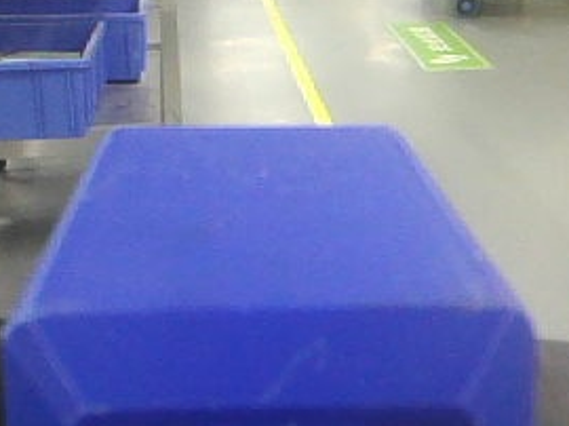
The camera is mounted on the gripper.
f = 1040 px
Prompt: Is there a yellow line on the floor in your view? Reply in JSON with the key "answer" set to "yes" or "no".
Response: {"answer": "yes"}

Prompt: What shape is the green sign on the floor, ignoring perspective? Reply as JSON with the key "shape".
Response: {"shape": "rectangle"}

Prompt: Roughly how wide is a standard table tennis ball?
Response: 40 mm across

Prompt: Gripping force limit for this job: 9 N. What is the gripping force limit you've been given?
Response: 9 N

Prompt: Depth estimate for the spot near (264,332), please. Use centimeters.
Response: 8.1 cm.

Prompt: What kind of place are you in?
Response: An indoor industrial area

